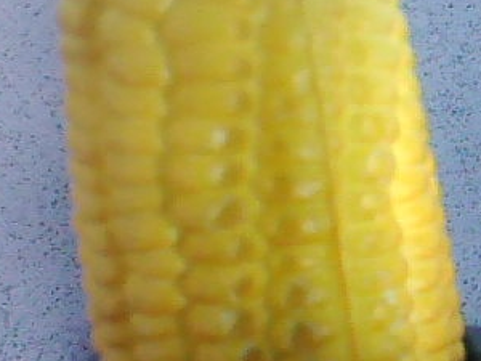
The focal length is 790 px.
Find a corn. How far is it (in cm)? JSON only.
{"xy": [265, 247], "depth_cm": 8.9}
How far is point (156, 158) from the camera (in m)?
0.088
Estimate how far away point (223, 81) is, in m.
0.087
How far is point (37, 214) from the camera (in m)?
0.393
